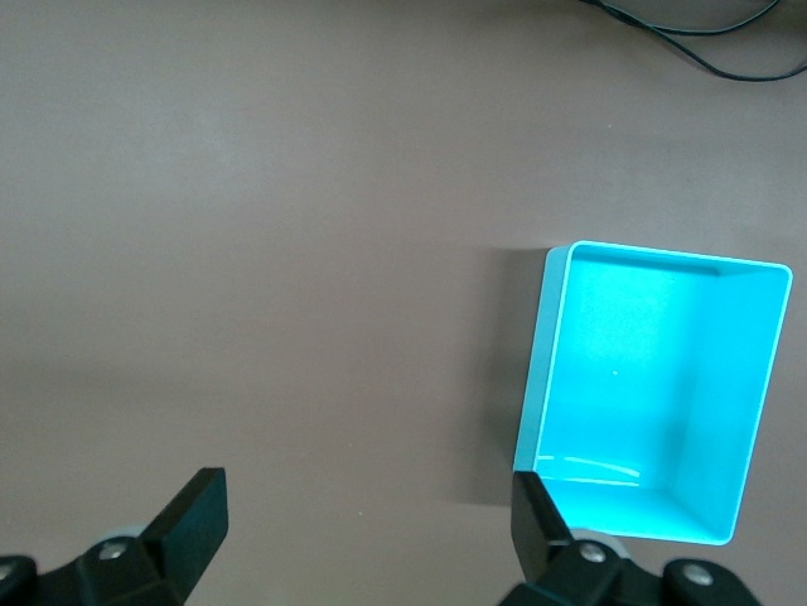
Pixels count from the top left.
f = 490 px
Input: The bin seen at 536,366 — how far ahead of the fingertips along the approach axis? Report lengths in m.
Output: Around 0.411 meters.
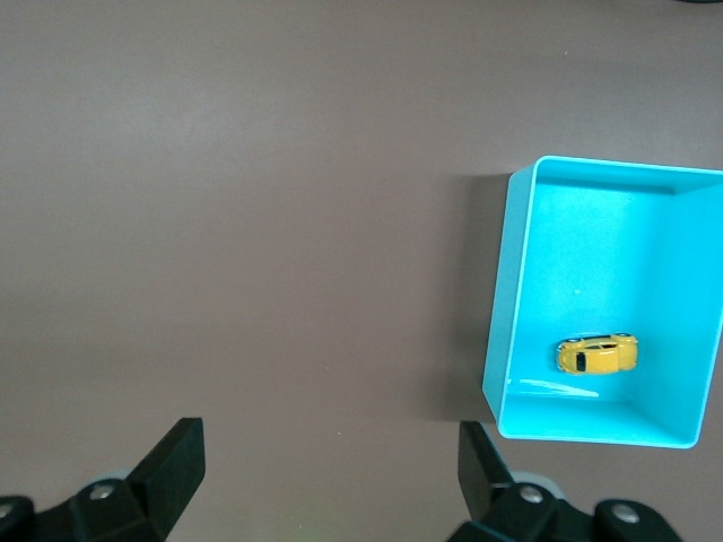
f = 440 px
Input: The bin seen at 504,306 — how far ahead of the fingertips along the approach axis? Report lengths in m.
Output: Around 0.366 meters.
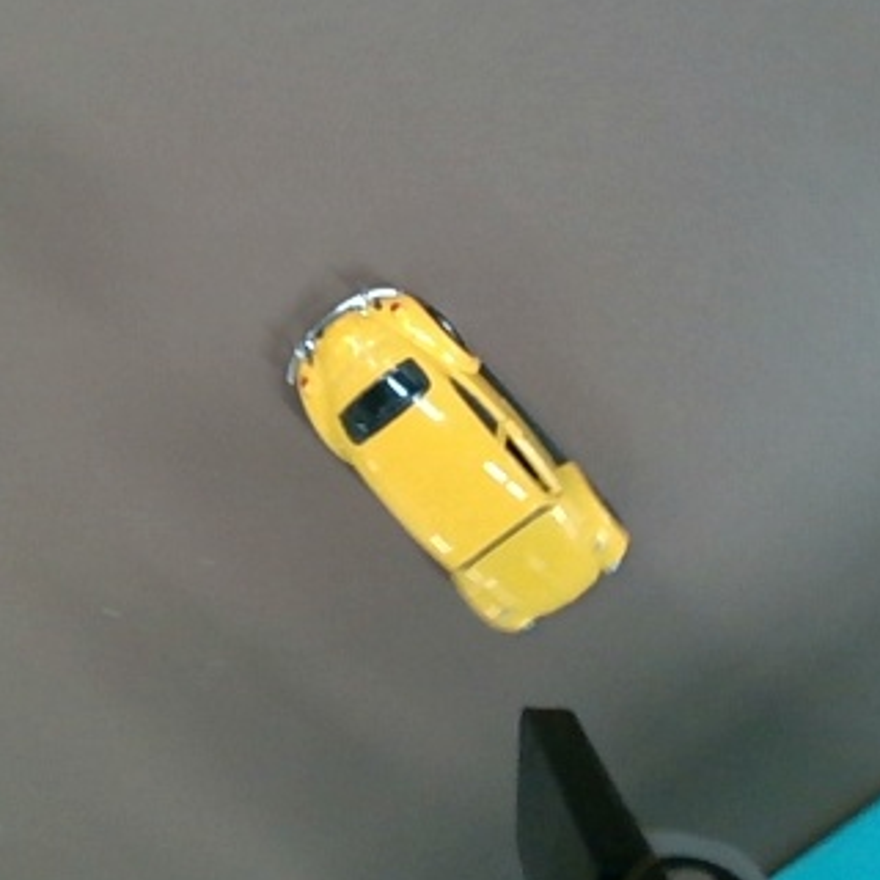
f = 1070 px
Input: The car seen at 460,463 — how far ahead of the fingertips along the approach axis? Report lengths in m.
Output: Around 0.103 meters.
